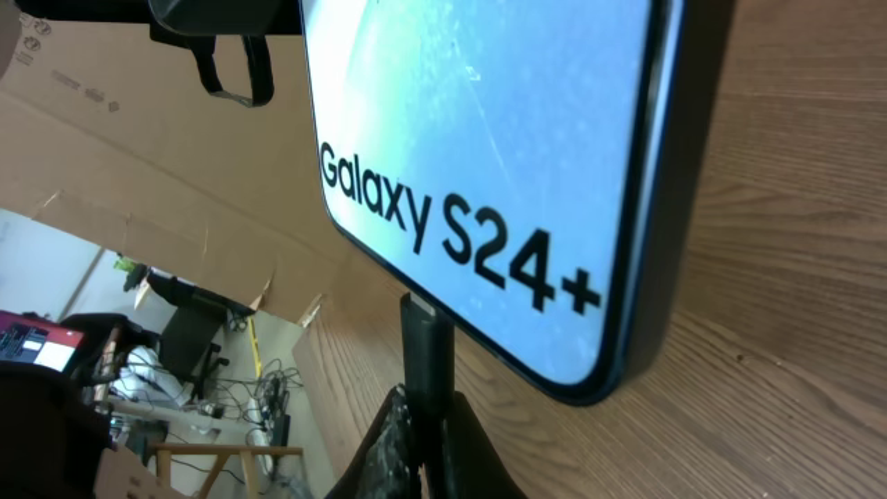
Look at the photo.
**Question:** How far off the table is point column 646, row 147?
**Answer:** around 35.8 cm

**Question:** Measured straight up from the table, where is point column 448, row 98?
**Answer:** around 36.2 cm

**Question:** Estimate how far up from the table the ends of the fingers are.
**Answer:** around 31.5 cm

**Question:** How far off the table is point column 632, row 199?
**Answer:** around 35.6 cm

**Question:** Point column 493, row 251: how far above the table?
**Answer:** around 35.1 cm

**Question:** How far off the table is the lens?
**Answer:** around 38.4 cm

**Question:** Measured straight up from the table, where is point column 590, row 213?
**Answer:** around 35.5 cm

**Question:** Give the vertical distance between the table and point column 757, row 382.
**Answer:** around 0.0 cm

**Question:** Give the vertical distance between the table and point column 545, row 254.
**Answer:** around 35.2 cm

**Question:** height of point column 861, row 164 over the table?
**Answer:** around 0.0 cm

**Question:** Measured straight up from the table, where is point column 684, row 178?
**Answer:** around 35.3 cm

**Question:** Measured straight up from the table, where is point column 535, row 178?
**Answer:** around 35.6 cm

